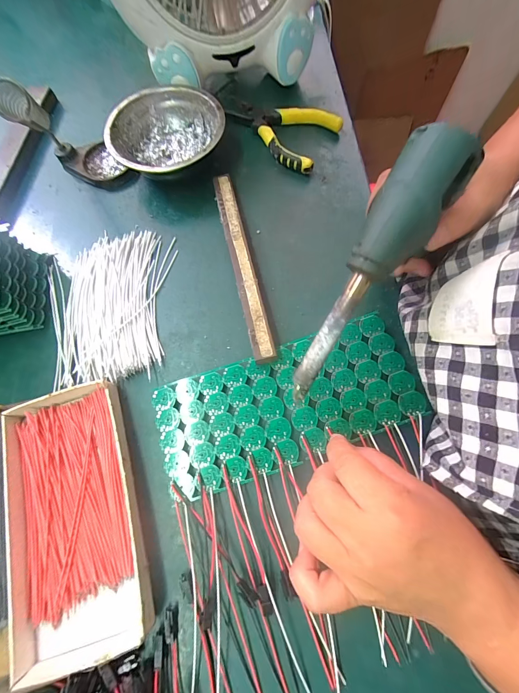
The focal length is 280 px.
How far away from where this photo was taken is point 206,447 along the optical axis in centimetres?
23.7

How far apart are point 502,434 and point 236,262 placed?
0.237 meters

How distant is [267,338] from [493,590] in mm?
205

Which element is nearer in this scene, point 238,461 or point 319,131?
point 238,461

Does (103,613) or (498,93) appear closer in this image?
(103,613)

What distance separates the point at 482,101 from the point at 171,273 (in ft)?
3.351

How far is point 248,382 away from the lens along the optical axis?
0.252m

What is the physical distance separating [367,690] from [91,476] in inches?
9.78

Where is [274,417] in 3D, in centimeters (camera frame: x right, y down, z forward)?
(1.3, 6.1, 24.1)

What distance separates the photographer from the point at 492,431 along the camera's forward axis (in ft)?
0.529

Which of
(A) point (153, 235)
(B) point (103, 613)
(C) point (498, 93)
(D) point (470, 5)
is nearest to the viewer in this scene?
(B) point (103, 613)

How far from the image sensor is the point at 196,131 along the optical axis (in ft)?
1.119

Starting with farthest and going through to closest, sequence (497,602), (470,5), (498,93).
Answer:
(498,93)
(470,5)
(497,602)

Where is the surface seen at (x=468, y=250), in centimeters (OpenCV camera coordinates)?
(14.4, -6.6, 19.6)

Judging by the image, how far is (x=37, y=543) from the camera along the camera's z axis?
0.219m

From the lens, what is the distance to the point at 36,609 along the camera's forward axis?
8.21 inches

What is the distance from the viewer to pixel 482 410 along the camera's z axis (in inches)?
6.55

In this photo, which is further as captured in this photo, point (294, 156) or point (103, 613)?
point (294, 156)

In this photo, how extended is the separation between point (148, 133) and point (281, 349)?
1.019 feet

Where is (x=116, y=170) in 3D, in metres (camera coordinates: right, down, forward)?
(-0.168, -0.206, 0.333)

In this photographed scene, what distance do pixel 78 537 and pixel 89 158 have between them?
1.310 feet

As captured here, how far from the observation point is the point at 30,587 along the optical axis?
0.693 ft

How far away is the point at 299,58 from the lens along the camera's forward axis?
325mm
